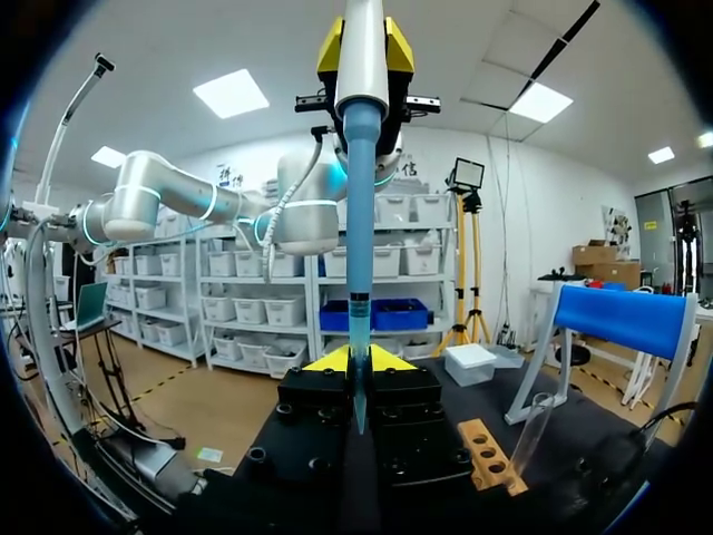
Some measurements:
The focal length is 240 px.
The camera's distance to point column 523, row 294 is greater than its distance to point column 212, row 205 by 1.8 m.
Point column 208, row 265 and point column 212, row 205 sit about 2.2 m from each other.
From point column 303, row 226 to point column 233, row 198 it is 0.4 m.
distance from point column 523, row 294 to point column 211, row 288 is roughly 3.7 m
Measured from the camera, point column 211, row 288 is 2.4 m away.
